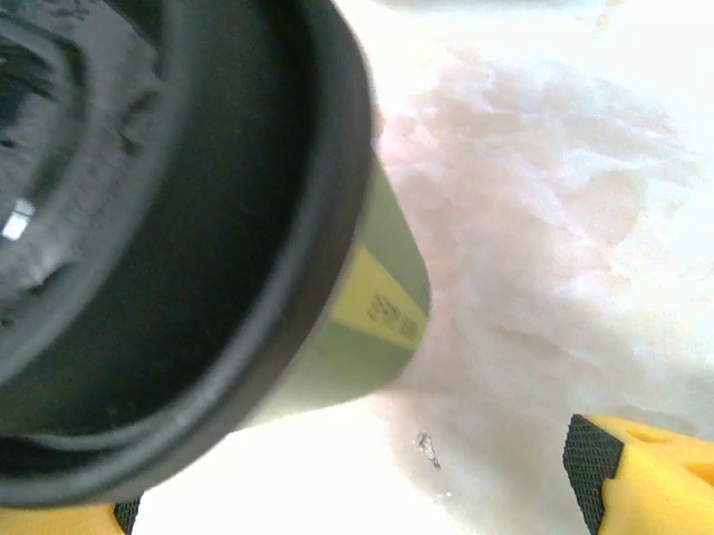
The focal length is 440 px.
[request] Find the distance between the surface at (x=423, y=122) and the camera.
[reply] about 6.8 inches
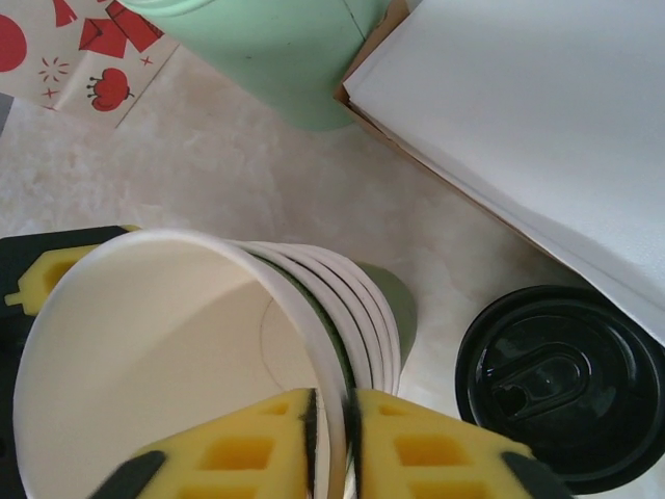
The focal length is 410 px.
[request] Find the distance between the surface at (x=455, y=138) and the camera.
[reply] about 7.7 inches
